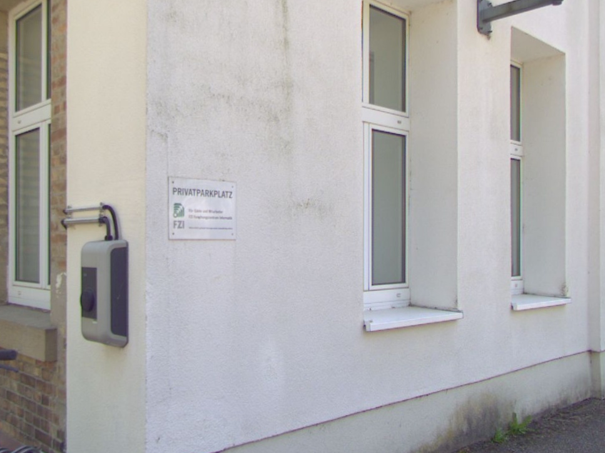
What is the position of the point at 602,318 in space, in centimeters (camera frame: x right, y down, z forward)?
(294, 89, 665)

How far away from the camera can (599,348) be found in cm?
664

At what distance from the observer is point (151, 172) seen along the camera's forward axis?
275 centimetres

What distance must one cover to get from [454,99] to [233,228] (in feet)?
7.93

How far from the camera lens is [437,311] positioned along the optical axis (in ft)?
14.5

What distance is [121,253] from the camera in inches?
110

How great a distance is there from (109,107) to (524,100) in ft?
15.7

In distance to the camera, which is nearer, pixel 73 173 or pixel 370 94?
pixel 73 173

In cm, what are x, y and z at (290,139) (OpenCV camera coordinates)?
(-8, -47, 348)

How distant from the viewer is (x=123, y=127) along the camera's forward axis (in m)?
2.89

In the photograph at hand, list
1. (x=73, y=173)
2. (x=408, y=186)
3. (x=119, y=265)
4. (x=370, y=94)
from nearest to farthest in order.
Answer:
(x=119, y=265), (x=73, y=173), (x=370, y=94), (x=408, y=186)

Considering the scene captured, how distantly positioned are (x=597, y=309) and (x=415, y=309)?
9.22ft

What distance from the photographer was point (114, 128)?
295 cm

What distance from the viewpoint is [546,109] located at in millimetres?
6451

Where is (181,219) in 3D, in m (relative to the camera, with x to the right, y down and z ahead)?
(-0.57, -0.03, 2.89)

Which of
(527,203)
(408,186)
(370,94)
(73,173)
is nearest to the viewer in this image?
(73,173)

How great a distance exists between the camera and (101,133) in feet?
9.92

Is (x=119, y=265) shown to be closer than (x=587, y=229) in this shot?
Yes

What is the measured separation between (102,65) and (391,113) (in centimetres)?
247

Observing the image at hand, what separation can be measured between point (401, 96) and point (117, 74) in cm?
273

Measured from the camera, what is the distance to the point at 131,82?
2853mm

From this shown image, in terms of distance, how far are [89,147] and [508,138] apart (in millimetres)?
4447

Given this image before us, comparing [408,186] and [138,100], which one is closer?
[138,100]
